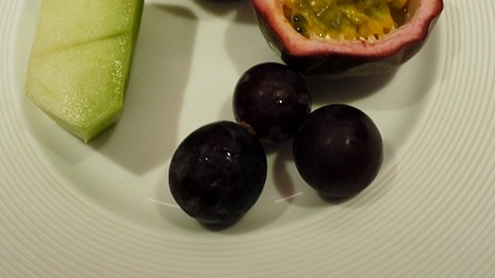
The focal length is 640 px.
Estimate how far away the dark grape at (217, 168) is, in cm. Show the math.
Endpoints: (217, 121), (217, 228)
Real span ≈ 3.6 cm
Span in the image = 228 − 121 = 107 px
Distance = focal length × real span / span in the image = 640 × 3.6 / 107 = 21.5 cm
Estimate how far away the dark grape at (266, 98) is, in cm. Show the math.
Endpoints: (271, 62), (272, 144)
Real span ≈ 2.9 cm
Span in the image = √((272 − 271)² + (144 − 62)²) = 82 px
Distance = focal length × real span / span in the image = 640 × 2.9 / 82 = 22.6 cm
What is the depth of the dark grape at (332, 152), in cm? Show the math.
Endpoints: (337, 104), (337, 200)
Real span ≈ 3.3 cm
Span in the image = 200 − 104 = 96 px
Distance = focal length × real span / span in the image = 640 × 3.3 / 96 = 22.0 cm
